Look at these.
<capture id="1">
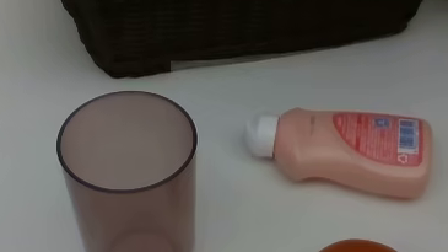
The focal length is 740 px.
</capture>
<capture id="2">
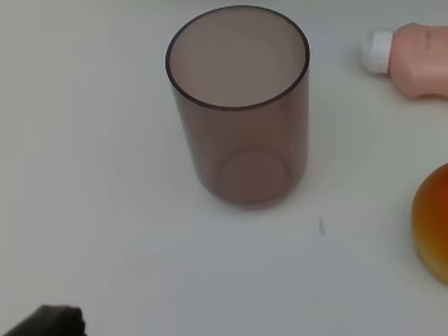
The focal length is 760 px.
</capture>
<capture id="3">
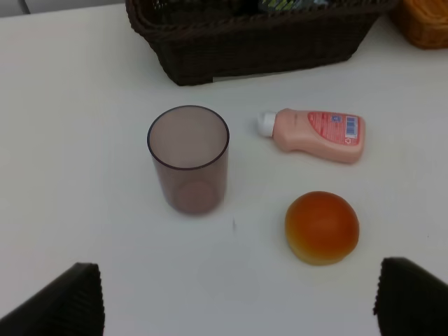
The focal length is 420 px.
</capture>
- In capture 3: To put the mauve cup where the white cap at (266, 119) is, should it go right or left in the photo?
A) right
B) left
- A
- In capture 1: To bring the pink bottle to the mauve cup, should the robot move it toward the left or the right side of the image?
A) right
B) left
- B
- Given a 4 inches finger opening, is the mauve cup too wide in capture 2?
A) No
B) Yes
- A
